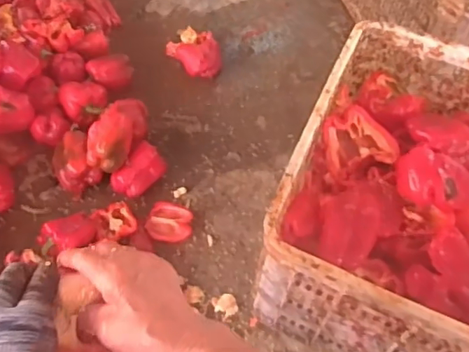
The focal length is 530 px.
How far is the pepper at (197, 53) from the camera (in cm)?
130.3
